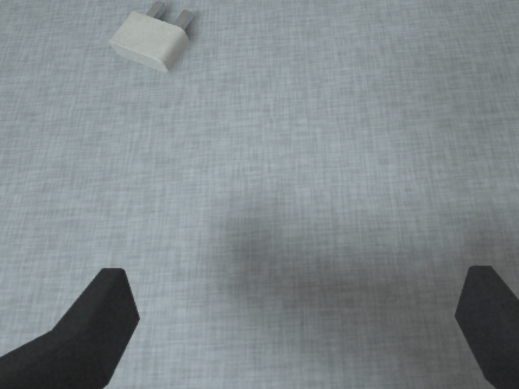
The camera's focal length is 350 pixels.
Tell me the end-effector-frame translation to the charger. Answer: Move the gripper 0.091 meters to the left, 0.061 meters up and 0.157 meters forward.
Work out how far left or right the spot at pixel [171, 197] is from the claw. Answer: Approximately 0.071 meters to the left.
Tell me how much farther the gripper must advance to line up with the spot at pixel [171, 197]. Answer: I'd say 0.089 meters.
